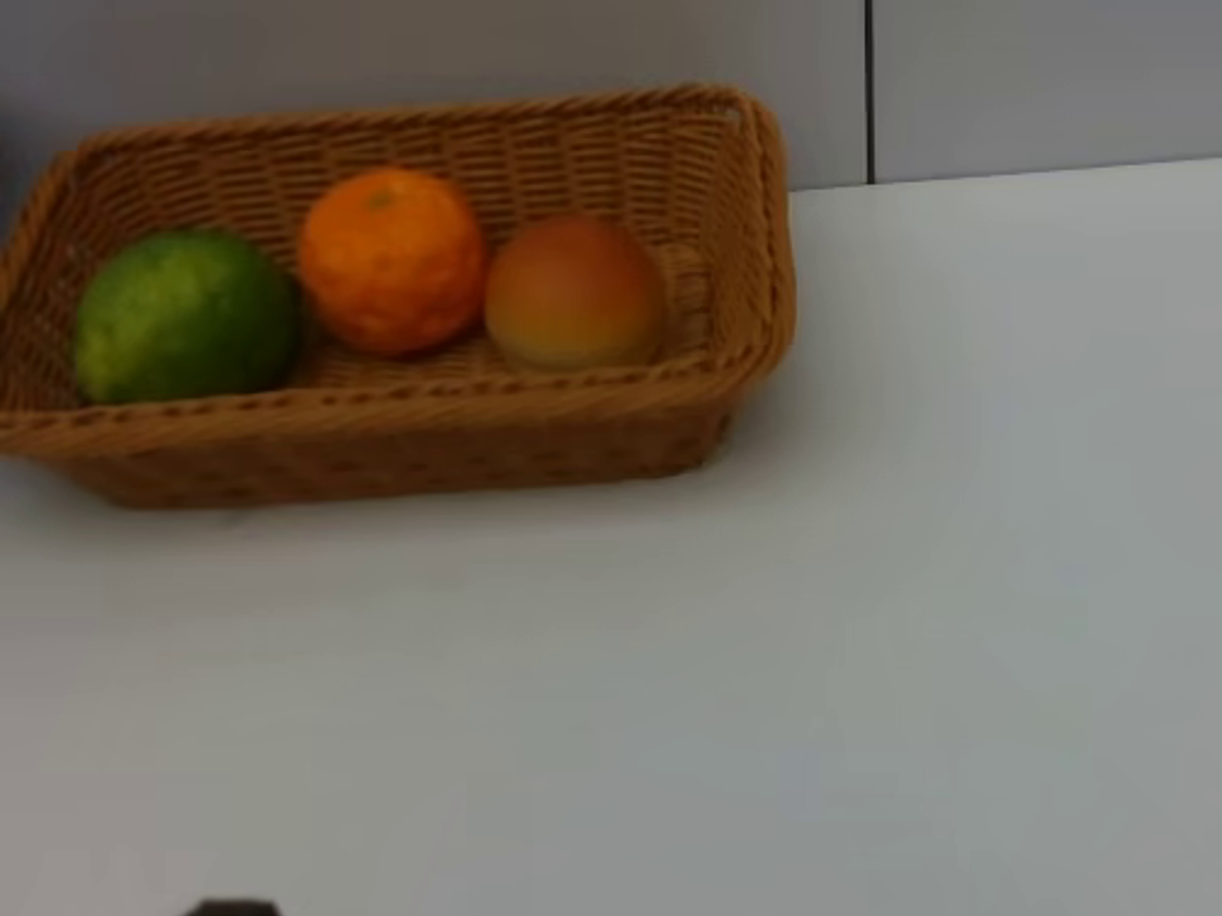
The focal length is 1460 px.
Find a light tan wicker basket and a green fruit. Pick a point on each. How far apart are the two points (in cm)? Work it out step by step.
Light tan wicker basket: at (389, 433), depth ~ 49.5 cm
Green fruit: at (180, 314), depth ~ 53.2 cm
Difference in the image plane ~ 9.6 cm
Depth difference = 53.2 - 49.5 = 3.7 cm
Straight-line distance = sqrt(difference in the image plane**2 + depth difference**2) = sqrt(9.6**2 + 3.7**2) = 10.3 cm
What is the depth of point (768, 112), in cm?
60.5
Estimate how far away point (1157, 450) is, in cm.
54.7
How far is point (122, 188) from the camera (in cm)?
61.7
